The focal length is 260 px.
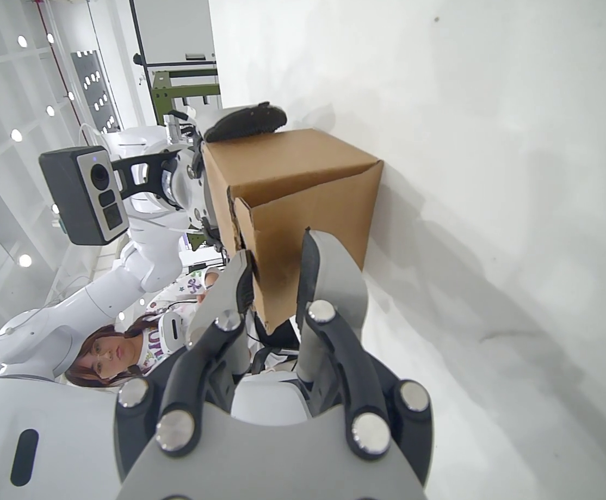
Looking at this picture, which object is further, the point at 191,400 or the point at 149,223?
the point at 149,223

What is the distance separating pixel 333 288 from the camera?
93 millimetres

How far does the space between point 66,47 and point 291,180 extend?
304.59 inches

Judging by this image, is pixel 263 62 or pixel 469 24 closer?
pixel 469 24

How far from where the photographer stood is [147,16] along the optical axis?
1.149 m

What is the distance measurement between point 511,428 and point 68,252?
6.805 meters

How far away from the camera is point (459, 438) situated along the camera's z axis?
0.402 ft

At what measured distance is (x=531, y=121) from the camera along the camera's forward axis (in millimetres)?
70

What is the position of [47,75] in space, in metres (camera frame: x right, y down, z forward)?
(-5.229, -3.585, 4.592)

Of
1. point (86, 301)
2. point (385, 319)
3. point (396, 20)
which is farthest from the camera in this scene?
point (86, 301)

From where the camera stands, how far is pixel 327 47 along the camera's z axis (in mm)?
154

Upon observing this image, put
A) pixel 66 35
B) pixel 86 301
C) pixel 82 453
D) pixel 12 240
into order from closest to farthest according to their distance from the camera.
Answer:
pixel 82 453, pixel 86 301, pixel 12 240, pixel 66 35

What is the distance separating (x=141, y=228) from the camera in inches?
15.13

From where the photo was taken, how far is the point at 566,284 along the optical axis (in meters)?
0.070

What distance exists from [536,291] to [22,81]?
7.188 meters

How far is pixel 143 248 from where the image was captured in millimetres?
456

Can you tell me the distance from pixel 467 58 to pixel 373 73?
0.170 ft

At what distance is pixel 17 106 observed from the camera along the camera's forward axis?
3905mm

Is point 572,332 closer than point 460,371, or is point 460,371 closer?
point 572,332

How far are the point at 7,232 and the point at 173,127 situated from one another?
5714 millimetres

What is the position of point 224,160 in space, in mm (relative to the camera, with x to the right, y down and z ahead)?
(-43, -50, 140)

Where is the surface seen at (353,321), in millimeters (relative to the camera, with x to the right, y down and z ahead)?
(18, 24, 92)

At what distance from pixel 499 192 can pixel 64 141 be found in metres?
7.560
